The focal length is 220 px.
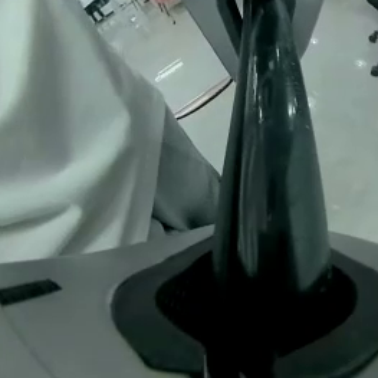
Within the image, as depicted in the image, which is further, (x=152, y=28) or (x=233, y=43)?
(x=152, y=28)

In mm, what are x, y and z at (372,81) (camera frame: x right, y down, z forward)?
(1073, -587, 859)

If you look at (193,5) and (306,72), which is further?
(306,72)

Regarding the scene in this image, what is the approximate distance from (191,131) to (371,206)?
116.9cm

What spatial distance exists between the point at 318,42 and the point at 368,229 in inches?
55.23

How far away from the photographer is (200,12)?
12.1cm

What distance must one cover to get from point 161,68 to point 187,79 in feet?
1.826

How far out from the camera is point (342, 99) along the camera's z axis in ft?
3.125

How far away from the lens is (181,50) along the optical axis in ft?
6.941

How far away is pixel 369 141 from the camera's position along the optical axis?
81.4cm

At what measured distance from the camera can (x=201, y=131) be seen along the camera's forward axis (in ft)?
4.691

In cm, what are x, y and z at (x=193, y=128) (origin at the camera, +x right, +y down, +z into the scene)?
(1.9, -40.8, 148.4)

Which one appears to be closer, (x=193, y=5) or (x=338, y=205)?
(x=193, y=5)

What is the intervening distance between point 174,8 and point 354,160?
404.4 centimetres

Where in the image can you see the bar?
[266,154]

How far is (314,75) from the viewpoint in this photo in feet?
3.647

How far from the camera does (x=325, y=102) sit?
1.016 metres

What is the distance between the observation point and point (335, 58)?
3.456 ft
